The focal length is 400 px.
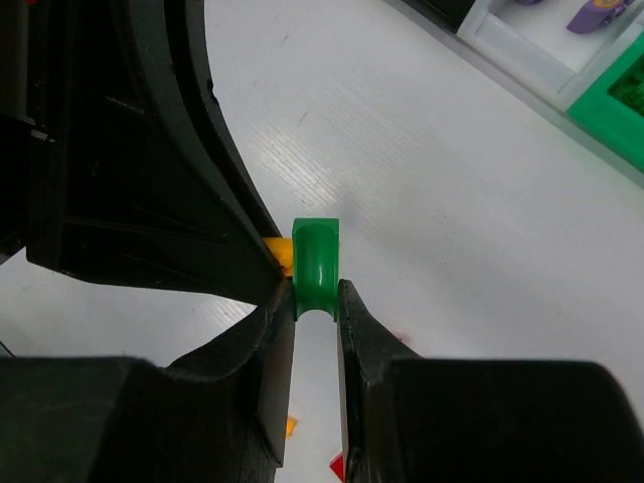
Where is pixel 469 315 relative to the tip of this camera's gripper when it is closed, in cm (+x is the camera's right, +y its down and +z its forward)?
(13.2, 5.1, 21.0)

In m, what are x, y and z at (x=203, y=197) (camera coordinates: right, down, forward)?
(-0.042, -0.014, 0.130)

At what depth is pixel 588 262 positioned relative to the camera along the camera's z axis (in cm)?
35.3

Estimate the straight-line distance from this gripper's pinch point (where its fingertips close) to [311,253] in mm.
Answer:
20

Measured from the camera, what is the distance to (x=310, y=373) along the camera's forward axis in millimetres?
39

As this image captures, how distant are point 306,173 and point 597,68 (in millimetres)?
260

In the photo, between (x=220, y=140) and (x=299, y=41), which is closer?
(x=220, y=140)

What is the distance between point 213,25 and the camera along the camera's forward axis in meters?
0.419

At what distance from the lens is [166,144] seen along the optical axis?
0.113m

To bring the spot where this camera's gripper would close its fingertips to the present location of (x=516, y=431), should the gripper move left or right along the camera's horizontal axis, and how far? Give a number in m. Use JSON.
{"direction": "right", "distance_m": 0.020}

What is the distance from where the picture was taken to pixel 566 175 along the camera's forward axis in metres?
0.363

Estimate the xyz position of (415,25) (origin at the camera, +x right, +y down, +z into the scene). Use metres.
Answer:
(0.085, -0.215, 0.395)

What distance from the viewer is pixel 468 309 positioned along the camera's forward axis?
1.181 ft

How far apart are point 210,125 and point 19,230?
0.218ft

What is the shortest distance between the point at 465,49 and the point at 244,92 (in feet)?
0.740

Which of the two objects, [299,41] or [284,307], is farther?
[299,41]

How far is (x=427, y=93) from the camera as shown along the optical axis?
386 mm

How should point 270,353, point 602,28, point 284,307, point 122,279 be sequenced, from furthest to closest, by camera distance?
point 602,28 → point 122,279 → point 284,307 → point 270,353

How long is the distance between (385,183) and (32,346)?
1.302 ft

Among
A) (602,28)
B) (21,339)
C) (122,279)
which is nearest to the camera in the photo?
(122,279)

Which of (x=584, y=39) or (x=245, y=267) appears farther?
(x=584, y=39)

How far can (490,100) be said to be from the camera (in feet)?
1.241

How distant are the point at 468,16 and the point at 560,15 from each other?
106mm

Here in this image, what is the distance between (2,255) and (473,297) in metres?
0.338

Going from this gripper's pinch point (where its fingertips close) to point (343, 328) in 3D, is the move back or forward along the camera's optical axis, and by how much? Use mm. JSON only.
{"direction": "back", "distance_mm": 51}

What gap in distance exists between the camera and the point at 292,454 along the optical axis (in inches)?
3.17

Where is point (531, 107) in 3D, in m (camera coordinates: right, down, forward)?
(0.192, -0.126, 0.373)
